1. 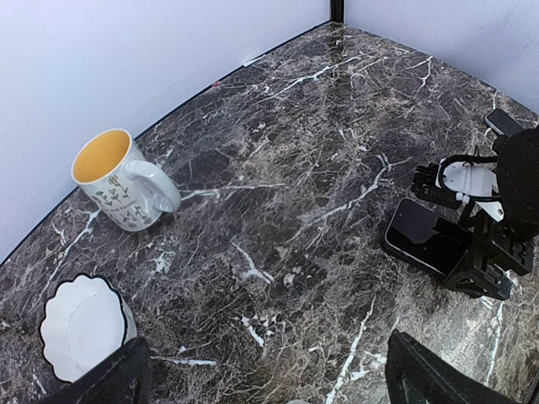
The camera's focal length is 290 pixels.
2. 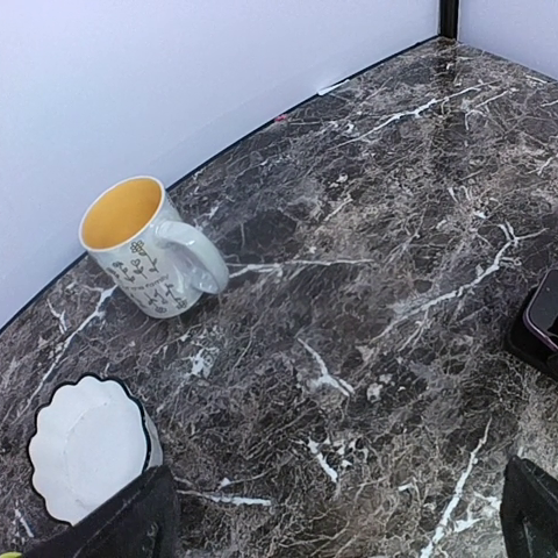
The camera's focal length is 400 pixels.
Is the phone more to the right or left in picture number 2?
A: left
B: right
B
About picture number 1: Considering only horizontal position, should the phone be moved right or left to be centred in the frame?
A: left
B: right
A
